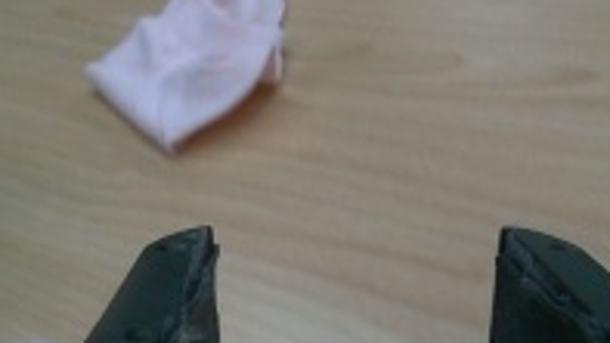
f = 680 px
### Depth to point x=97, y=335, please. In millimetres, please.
approx. 71 mm

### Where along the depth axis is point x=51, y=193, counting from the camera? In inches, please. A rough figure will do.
approx. 11 in

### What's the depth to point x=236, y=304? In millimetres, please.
approx. 212 mm

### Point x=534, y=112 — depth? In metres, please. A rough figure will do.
approx. 0.24 m

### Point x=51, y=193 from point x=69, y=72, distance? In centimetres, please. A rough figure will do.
approx. 9 cm

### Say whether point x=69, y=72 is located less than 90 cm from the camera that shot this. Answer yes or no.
yes

